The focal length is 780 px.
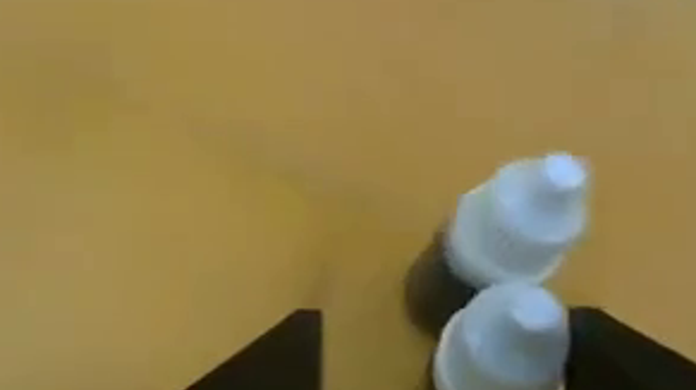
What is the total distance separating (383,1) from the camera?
179 mm

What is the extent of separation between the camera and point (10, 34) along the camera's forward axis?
0.15 meters

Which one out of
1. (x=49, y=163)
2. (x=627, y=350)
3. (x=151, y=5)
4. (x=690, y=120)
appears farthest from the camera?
(x=690, y=120)

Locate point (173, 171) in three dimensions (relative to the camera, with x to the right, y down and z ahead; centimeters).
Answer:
(-3.3, -0.4, 14.6)

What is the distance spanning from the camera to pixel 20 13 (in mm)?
154

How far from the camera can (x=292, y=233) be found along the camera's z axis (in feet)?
0.48

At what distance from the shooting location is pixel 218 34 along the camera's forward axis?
163mm

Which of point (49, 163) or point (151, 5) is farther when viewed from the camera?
point (151, 5)

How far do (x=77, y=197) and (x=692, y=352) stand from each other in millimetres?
123

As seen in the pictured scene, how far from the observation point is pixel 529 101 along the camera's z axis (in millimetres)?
175

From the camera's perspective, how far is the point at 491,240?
12.3 centimetres

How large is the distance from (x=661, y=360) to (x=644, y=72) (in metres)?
0.12

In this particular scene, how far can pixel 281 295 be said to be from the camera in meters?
0.14

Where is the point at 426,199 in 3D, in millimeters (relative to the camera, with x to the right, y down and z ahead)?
(16, 1, 156)

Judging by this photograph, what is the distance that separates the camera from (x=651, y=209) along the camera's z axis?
169 millimetres

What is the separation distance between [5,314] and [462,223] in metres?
0.08

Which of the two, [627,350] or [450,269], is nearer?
[627,350]

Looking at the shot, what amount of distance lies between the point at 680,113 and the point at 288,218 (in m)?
0.10

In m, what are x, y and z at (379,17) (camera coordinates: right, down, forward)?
(0.007, -0.040, 0.176)

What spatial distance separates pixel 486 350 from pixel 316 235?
0.05m

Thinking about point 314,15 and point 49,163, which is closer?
point 49,163

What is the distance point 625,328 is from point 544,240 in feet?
0.09

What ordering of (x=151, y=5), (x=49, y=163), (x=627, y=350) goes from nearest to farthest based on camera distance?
(x=627, y=350)
(x=49, y=163)
(x=151, y=5)
